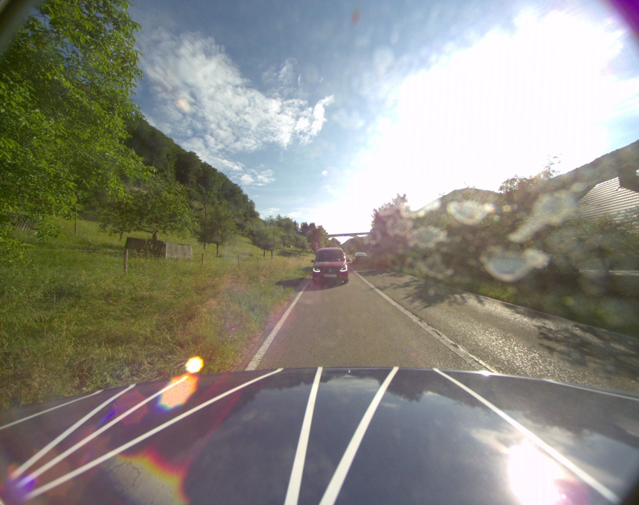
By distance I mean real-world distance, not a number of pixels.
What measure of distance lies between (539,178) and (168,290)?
61.6 feet

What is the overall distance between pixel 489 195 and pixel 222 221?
22.9 meters

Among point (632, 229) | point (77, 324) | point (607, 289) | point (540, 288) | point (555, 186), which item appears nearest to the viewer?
point (77, 324)

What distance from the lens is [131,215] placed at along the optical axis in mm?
11320

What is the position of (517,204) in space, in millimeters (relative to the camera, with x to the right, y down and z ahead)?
(12878, -3287, 14702)

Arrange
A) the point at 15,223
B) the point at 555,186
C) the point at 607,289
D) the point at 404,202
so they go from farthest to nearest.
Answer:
1. the point at 404,202
2. the point at 555,186
3. the point at 607,289
4. the point at 15,223

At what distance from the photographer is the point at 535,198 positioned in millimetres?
13916

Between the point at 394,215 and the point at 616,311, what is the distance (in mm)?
23090

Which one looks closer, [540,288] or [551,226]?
[551,226]

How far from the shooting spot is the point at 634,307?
5.75m

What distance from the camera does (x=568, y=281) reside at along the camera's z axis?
26.2 ft

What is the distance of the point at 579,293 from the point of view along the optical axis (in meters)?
7.61

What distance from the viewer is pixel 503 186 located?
47.7ft

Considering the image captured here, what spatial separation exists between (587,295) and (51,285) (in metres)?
14.2

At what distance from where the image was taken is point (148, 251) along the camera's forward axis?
11.9 metres

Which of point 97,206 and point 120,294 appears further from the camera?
point 97,206

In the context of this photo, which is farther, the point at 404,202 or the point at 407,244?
the point at 404,202

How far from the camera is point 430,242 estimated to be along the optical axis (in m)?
23.7

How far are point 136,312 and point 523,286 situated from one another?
546 inches

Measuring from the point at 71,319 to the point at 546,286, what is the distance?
1323 centimetres

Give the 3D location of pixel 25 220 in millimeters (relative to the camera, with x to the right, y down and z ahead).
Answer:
(-6957, -813, 5279)

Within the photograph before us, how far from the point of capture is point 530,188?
1437 centimetres

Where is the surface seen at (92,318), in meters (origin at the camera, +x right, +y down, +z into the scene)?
(-4.31, 1.19, 4.24)
